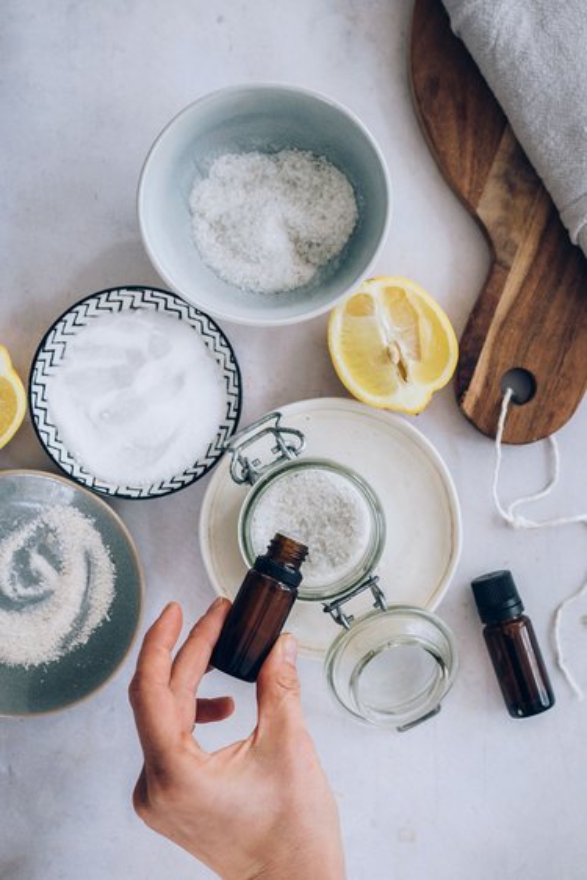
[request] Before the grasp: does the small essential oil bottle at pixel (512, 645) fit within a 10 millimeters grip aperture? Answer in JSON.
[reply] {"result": false}
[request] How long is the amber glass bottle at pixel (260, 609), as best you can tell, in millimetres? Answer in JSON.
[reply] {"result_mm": 60}
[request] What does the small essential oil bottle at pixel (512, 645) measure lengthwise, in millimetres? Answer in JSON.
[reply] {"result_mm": 71}
